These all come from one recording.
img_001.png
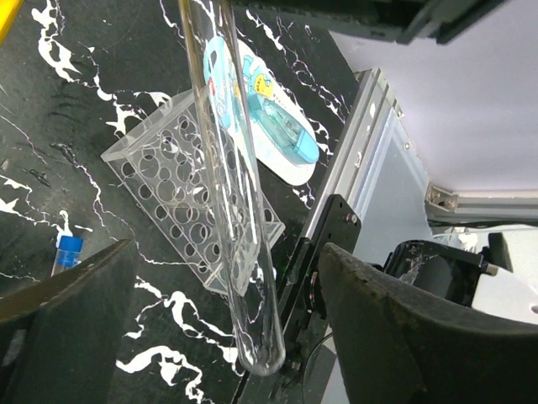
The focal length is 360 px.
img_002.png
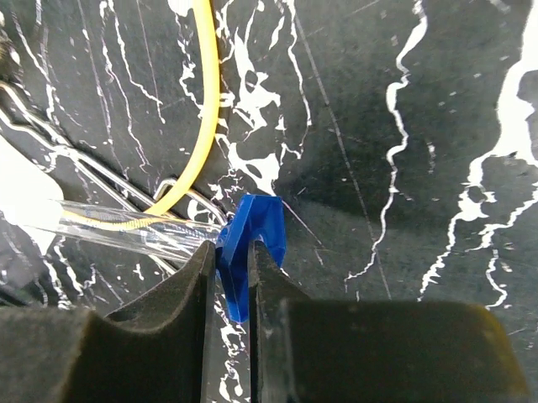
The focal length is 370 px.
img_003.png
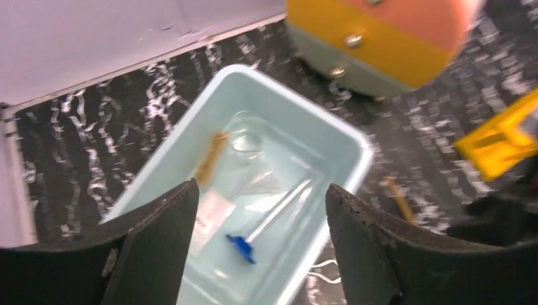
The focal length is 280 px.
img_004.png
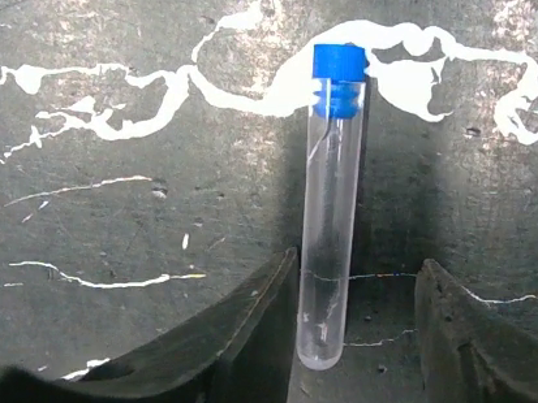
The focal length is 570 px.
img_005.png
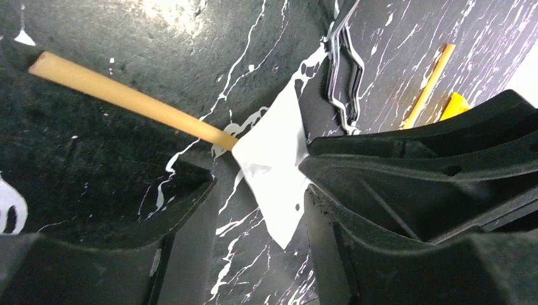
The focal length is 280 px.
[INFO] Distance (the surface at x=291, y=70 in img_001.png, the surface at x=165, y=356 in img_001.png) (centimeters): 28.4
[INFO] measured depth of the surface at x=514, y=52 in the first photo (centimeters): 41.1
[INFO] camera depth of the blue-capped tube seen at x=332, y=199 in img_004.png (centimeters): 14.3
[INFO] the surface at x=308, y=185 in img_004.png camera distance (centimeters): 14.6
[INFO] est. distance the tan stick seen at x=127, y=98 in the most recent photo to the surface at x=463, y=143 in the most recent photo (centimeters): 17.0
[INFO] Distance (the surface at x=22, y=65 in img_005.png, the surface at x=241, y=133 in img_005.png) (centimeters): 9.1
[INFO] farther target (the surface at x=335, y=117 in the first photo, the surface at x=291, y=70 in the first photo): surface at x=335, y=117 in the first photo
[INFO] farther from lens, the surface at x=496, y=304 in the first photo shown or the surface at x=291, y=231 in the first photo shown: surface at x=291, y=231 in the first photo shown
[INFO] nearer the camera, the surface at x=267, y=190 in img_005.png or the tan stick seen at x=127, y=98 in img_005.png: tan stick seen at x=127, y=98 in img_005.png
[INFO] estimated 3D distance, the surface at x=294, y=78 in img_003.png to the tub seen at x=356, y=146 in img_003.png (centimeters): 22.5
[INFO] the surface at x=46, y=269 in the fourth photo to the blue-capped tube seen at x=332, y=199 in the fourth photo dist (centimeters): 8.3
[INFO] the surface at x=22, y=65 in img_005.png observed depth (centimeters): 7.7
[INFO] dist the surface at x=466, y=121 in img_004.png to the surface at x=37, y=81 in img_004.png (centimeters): 11.1
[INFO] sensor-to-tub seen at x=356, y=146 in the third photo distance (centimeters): 32.1
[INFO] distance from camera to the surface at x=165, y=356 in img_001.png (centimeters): 25.9
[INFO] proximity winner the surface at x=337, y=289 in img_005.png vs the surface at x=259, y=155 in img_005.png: surface at x=337, y=289 in img_005.png
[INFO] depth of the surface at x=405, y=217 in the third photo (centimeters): 43.4
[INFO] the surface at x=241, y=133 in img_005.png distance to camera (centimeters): 14.7
